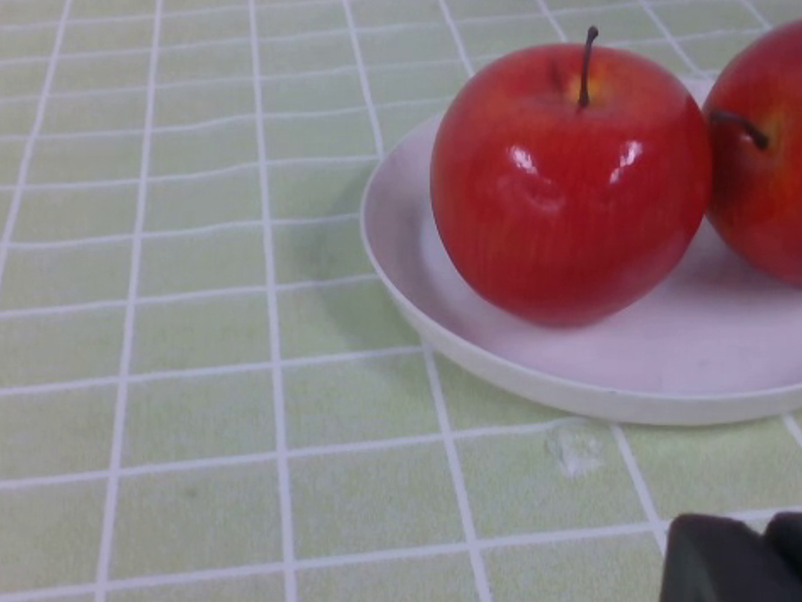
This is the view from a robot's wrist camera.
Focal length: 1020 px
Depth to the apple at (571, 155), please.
0.28 m, roughly.
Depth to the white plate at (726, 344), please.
0.31 m, roughly.
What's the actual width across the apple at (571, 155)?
0.08 m wide.
